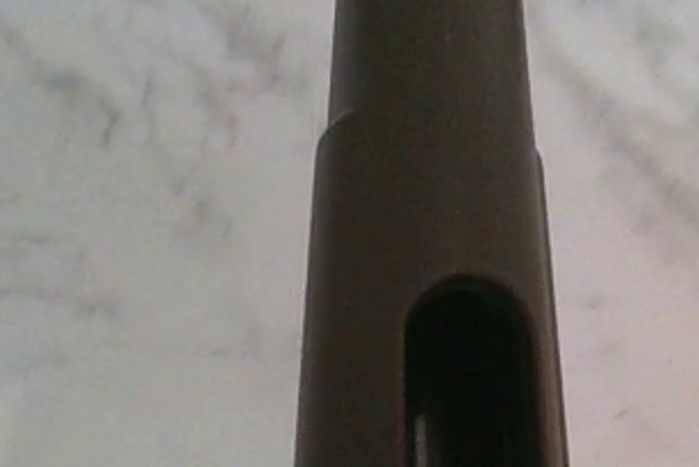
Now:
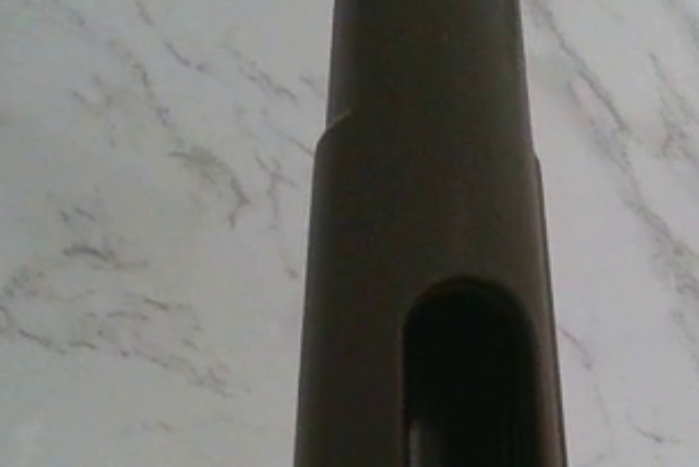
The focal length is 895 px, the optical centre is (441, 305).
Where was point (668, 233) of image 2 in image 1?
[595, 93]
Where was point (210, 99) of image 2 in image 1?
[68, 15]
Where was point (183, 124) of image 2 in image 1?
[40, 46]
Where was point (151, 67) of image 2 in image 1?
out of view
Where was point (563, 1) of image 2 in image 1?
out of view
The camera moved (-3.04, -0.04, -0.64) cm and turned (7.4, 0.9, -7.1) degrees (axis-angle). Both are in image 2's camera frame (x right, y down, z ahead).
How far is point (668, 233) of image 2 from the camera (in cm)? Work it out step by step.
Same point in image 1: (595, 93)
Lens distortion: small
Without the rotation = (595, 93) rotated by (-7.4, -0.9, 7.1) degrees = (595, 231)
Parallax in x = 595 - 668 = -73 px
Pixels from centre = 595 - 441 = 154 px
Depth = (focal length * move right - pixels from centre * move ahead) / parallax = (895 * (-3.04) - 154 * (-0.64)) / (-73) = (-2720.8 - (-98.56)) / (-73) = -2622.24 / (-73) = 35.9 cm
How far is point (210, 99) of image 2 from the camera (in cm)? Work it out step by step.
Same point in image 1: (68, 15)
Lens distortion: small
Without the rotation = (68, 15) rotated by (-7.4, -0.9, 7.1) degrees = (96, 94)
Parallax in x = 96 - 210 = -114 px
Pixels from centre = 96 - 441 = -345 px
Depth = (focal length * move right - pixels from centre * move ahead) / parallax = (895 * (-3.04) - (-345) * (-0.64)) / (-114) = (-2720.8 - 220.8) / (-114) = -2941.6 / (-114) = 25.8 cm
